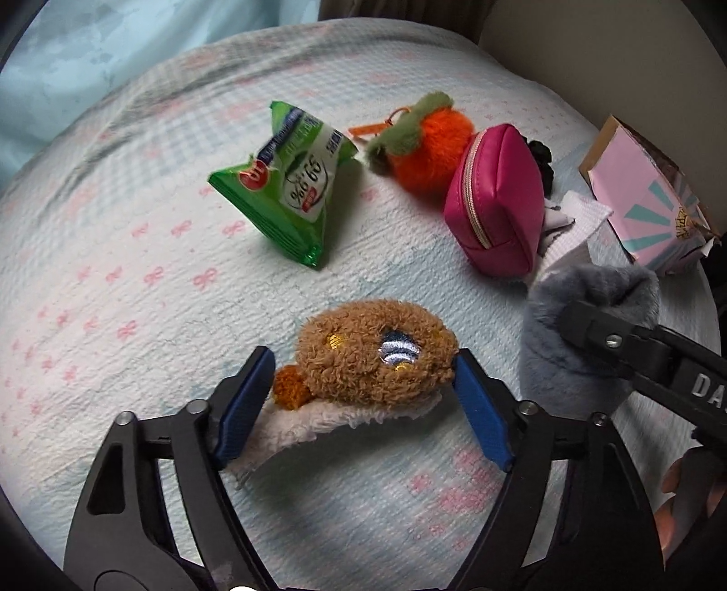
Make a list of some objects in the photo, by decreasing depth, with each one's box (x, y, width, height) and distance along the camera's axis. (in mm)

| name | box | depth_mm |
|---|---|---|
| black scrunchie | [522, 136, 32, 60] | 223 |
| orange fluffy plush toy | [349, 91, 126, 110] | 164 |
| white cloth | [526, 190, 86, 95] | 144 |
| green triangular snack packet | [208, 101, 150, 166] | 132 |
| pink zipper pouch | [444, 124, 100, 153] | 130 |

